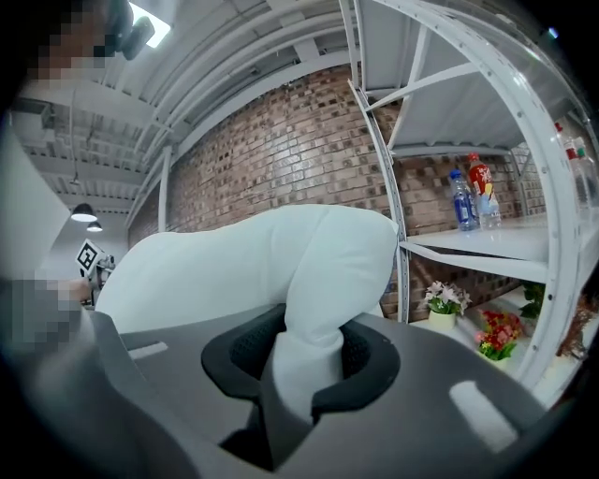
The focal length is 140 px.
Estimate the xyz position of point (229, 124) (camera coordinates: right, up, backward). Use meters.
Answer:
(-0.665, 1.049, -1.032)

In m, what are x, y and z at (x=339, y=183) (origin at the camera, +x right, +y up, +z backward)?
(0.202, 0.280, -0.705)

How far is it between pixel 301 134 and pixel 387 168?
1.862 ft

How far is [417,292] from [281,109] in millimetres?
1449

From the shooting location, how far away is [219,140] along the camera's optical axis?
1.08 m

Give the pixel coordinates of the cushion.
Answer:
(304,360)

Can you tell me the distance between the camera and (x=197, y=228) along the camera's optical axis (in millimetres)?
1183

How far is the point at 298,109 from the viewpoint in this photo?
2.570 ft

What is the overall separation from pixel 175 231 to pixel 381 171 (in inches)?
82.86

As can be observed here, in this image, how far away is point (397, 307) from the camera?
0.60 meters

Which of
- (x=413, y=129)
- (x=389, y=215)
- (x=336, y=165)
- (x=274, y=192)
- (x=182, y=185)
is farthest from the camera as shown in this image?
(x=182, y=185)

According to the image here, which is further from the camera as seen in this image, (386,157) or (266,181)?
(266,181)

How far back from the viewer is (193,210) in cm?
121.3

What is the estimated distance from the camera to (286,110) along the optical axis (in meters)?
0.81

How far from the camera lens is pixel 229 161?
1.01m

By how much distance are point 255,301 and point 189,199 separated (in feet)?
5.53

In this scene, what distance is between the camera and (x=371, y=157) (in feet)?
2.10

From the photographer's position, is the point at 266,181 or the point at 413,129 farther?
the point at 266,181
